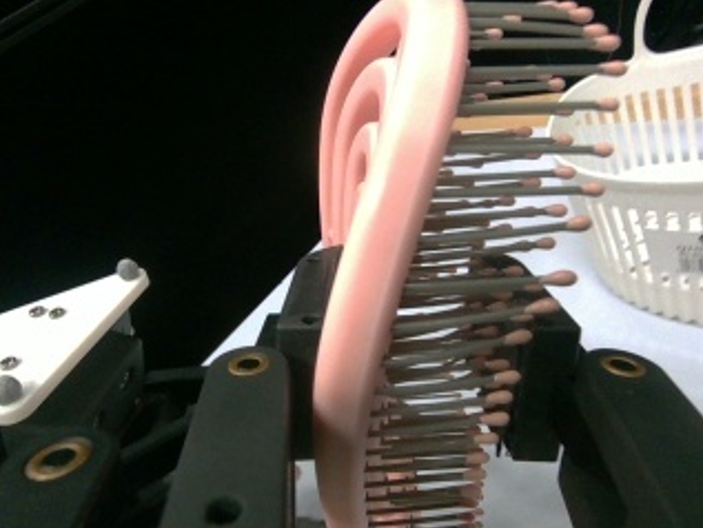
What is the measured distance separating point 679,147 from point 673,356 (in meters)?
0.127

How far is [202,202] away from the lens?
1.065 meters

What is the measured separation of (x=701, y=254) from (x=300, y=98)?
1.084 meters

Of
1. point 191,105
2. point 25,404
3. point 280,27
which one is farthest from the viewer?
point 280,27

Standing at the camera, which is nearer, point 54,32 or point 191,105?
point 54,32

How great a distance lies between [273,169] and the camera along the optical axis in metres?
1.164

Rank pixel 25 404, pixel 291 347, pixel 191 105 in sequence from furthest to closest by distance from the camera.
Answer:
1. pixel 191 105
2. pixel 25 404
3. pixel 291 347

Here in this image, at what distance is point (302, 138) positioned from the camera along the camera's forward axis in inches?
47.39

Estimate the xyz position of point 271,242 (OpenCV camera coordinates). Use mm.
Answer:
(-199, -53, 1209)

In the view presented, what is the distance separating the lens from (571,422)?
2.92 inches

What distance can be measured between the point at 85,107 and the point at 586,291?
926mm

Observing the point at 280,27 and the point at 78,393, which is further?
the point at 280,27

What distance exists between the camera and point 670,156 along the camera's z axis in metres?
0.287

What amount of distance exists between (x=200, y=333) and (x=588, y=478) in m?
1.128

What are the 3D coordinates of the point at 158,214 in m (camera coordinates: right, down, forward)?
(-0.400, -0.104, 1.004)

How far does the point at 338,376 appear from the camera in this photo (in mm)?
63

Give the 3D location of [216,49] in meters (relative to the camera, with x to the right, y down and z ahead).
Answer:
(-0.290, -0.460, 1.034)

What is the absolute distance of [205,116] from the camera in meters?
1.037

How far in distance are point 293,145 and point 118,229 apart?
452 mm

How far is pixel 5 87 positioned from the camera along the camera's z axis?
0.819 m

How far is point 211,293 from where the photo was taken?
3.697 feet

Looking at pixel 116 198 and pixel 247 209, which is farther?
pixel 247 209

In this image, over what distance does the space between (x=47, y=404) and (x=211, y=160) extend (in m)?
0.987
